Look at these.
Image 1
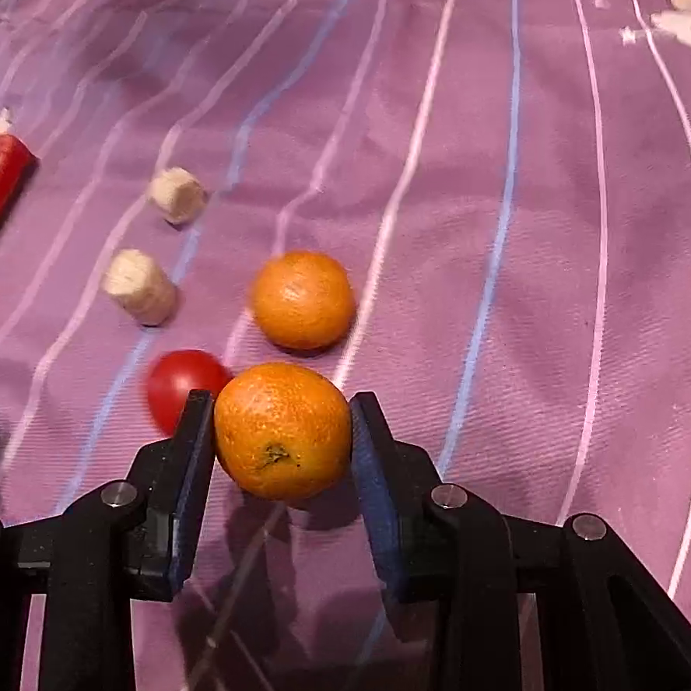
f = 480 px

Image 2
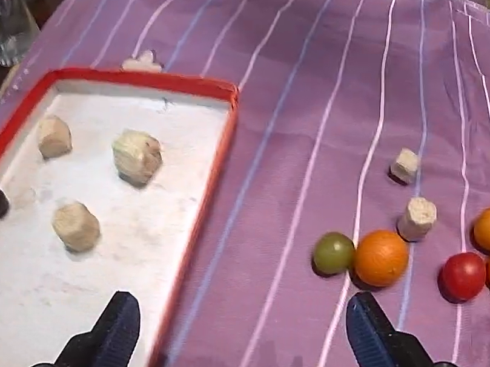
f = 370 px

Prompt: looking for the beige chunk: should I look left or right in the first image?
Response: left

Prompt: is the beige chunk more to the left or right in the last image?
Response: left

